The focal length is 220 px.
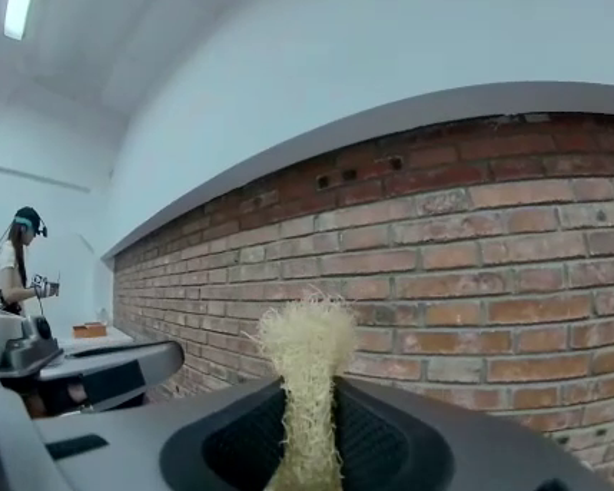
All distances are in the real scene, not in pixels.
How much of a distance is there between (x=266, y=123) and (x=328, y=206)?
0.29 metres

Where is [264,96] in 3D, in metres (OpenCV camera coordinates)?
(-0.131, -0.463, 0.608)

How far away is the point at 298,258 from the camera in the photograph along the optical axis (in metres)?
0.60

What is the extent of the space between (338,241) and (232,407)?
0.50m

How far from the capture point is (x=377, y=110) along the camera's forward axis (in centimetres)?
41.1

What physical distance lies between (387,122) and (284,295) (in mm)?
507

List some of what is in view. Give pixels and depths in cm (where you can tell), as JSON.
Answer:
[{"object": "straw-coloured fibre scrubber", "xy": [308, 342], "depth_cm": 9.3}, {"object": "brick wall", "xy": [534, 249]}]

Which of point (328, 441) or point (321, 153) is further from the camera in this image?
point (321, 153)

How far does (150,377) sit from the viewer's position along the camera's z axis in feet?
0.37

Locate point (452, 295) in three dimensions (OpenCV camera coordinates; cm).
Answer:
(29.7, 9.5, 38.2)

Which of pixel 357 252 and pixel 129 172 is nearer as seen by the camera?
pixel 357 252

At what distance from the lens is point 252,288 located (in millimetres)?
667

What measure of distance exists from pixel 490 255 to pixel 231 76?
108.1 centimetres

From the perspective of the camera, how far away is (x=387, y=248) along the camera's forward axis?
0.48 metres

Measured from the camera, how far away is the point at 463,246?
39.1cm

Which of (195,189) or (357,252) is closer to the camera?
(357,252)

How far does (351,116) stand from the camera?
16.98 inches

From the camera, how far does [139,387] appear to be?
104mm
